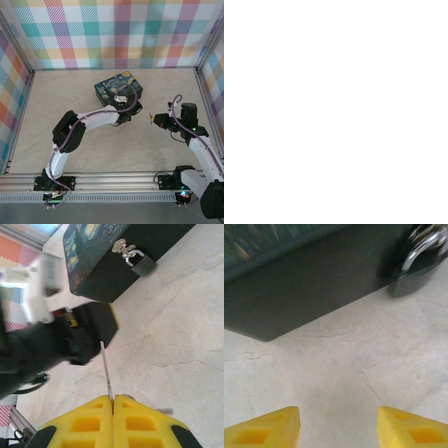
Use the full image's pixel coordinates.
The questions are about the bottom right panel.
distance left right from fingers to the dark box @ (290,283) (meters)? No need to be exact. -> Left 0.02 m
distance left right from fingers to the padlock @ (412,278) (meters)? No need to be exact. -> Right 0.04 m
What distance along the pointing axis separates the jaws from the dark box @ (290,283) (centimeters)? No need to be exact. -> 2 cm
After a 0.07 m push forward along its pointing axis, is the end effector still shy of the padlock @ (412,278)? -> No
